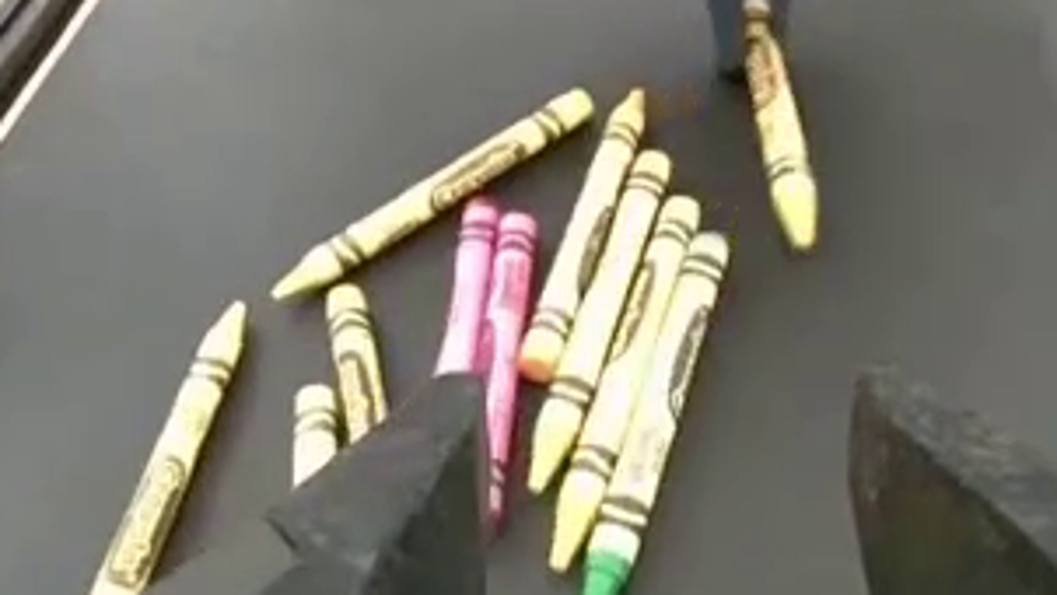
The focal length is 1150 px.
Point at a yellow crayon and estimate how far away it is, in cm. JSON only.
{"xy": [456, 180], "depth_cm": 27.9}
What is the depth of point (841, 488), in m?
0.209
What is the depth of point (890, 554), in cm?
9.2
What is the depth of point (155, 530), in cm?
22.2
